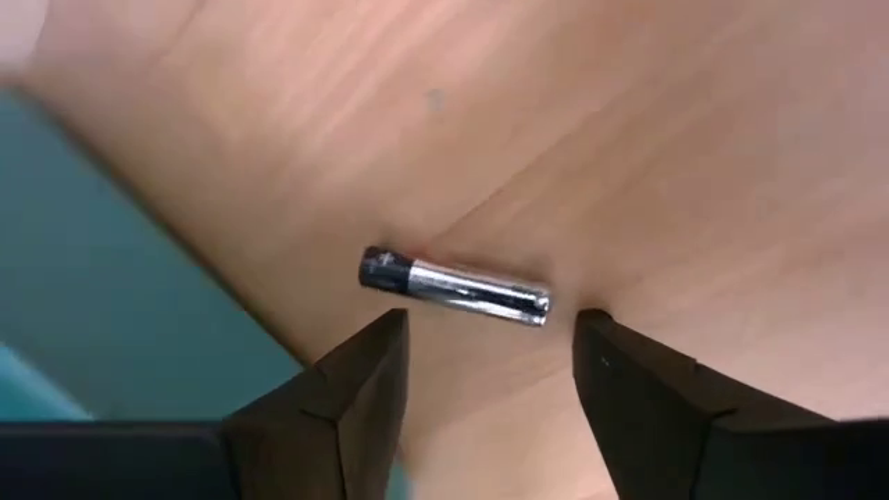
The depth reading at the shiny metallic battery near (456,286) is 10.1 centimeters.
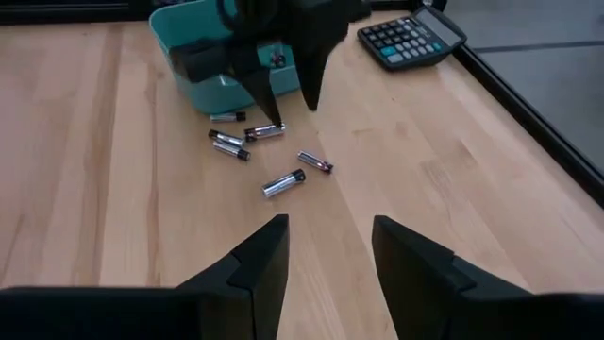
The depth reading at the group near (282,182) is 32.5 centimeters.
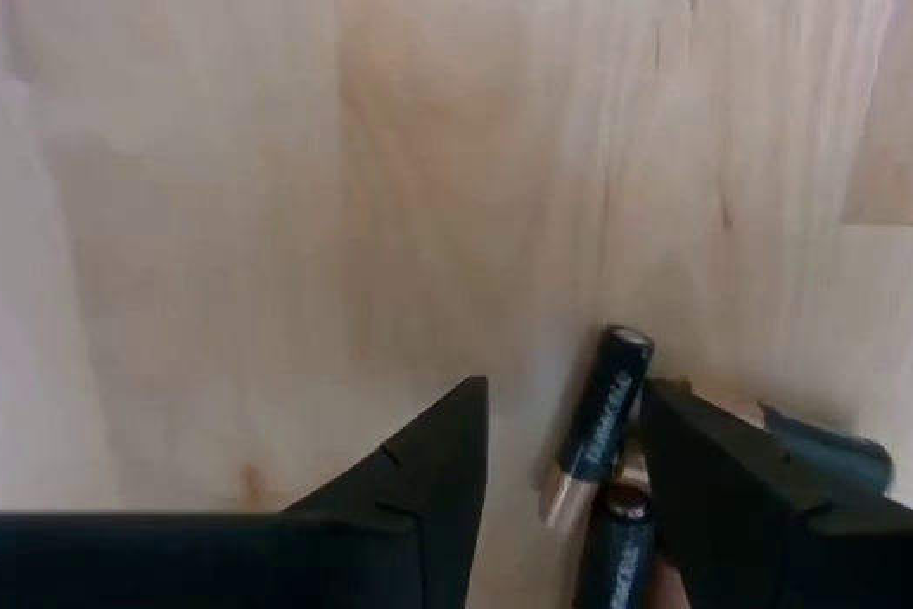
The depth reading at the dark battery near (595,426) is 10.8 centimeters.
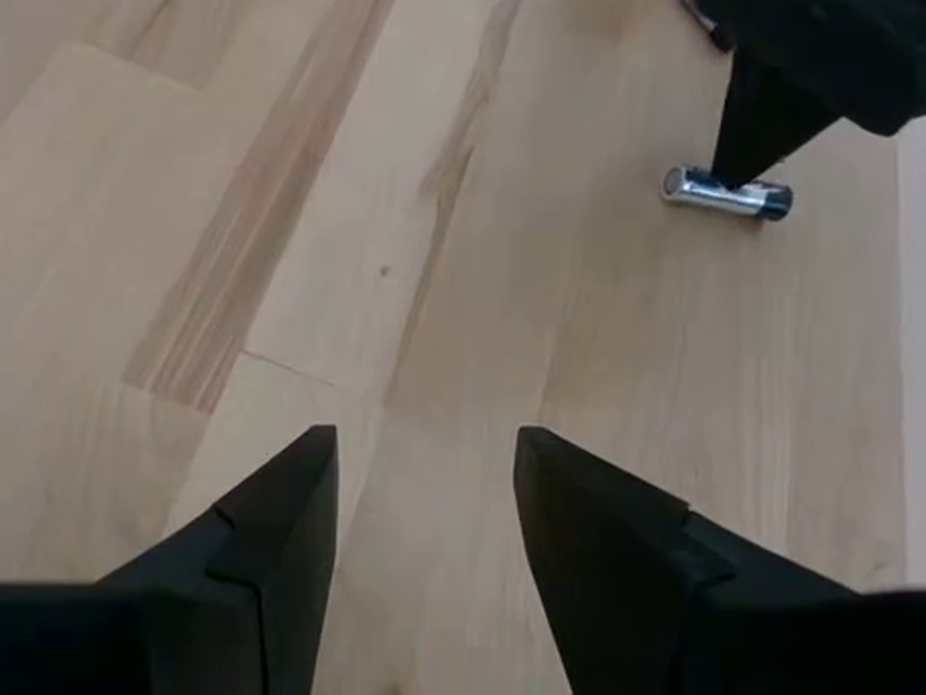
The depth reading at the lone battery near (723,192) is 25.1 centimeters.
